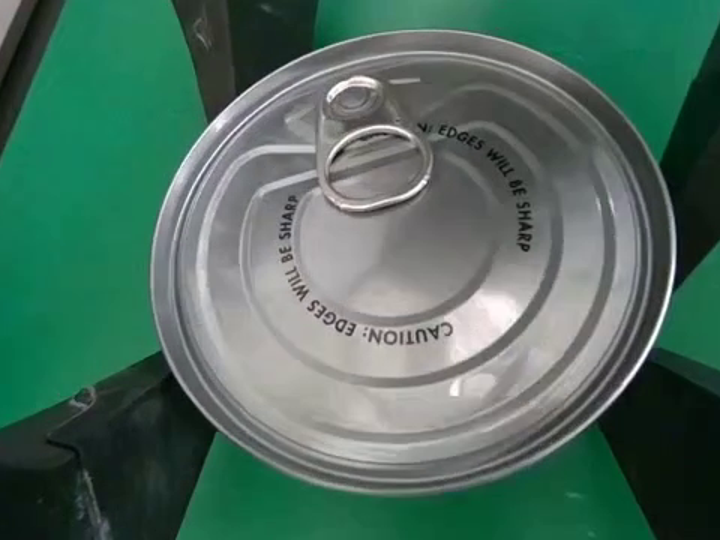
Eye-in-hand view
The z-distance from the camera to the spot at (x=114, y=351) is 0.119 m.
The z-distance from the camera to the spot at (x=606, y=294) is 0.073 m.
The z-distance from the camera to the spot at (x=593, y=93) is 0.082 m.
